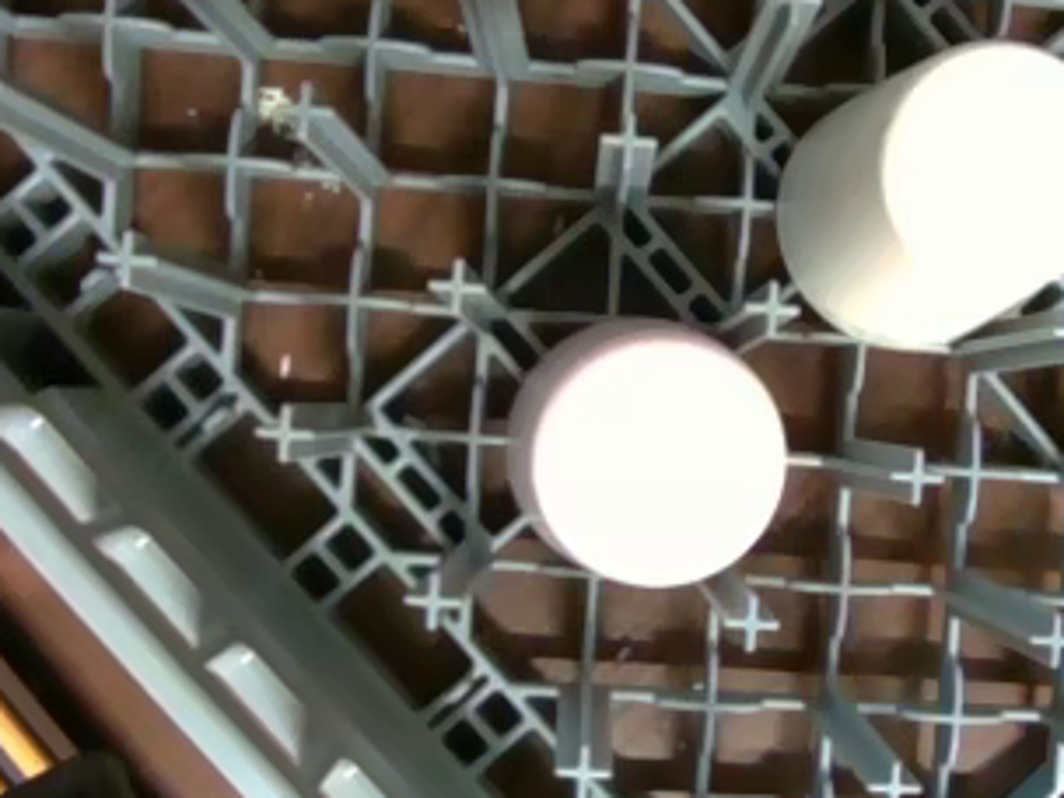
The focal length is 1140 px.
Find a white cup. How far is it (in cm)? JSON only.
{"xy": [950, 176], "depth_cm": 25.8}
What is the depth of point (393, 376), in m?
0.34
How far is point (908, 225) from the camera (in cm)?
25.8
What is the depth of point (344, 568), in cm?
34.1
